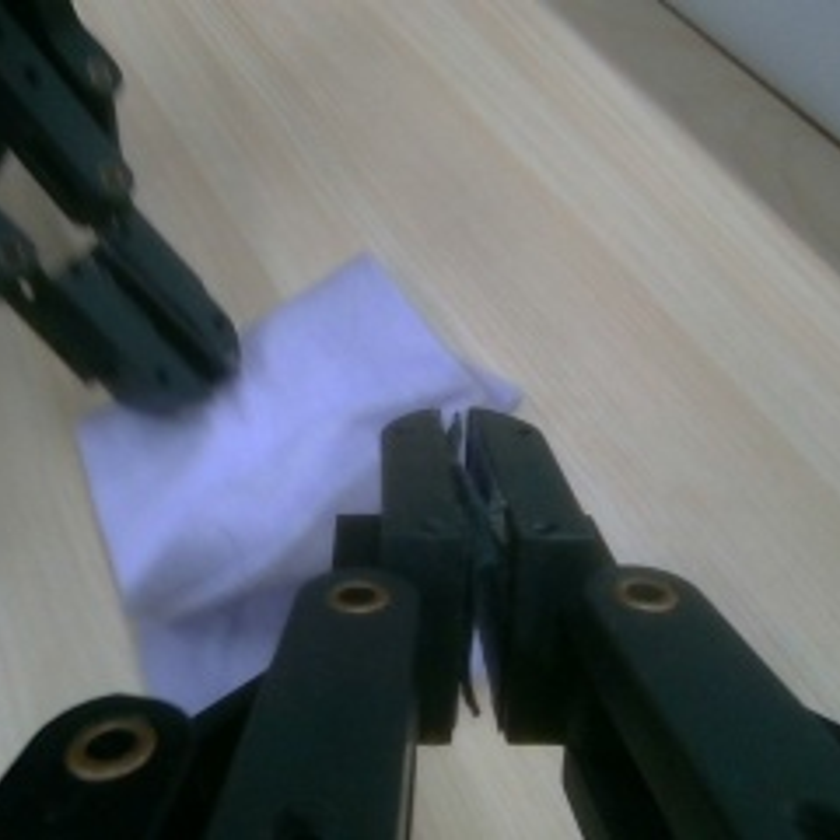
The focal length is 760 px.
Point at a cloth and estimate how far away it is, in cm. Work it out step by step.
Position in the image: (229, 481)
Endpoints: (124, 597), (403, 302)
Span in pixels = √((403 - 124)² + (597 - 302)²) = 406 px
Physical span ≈ 9.6 cm
Depth = focal length × physical span / span in pixels = 760 × 9.6 / 406 = 18.0 cm
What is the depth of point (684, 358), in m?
0.186
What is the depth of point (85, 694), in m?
0.163
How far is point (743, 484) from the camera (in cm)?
17.0
